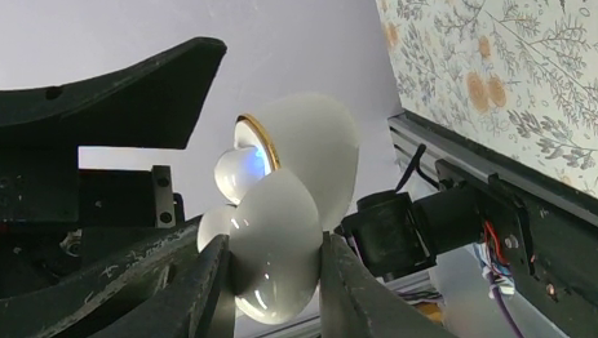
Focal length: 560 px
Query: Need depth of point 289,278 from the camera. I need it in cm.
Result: 12.6 cm
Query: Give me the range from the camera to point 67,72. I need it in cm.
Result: 79.7 cm
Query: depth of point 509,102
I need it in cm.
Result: 46.7 cm
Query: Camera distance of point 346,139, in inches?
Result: 5.8 in
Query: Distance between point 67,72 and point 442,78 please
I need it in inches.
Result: 20.8 in
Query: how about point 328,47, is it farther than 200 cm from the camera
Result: nope
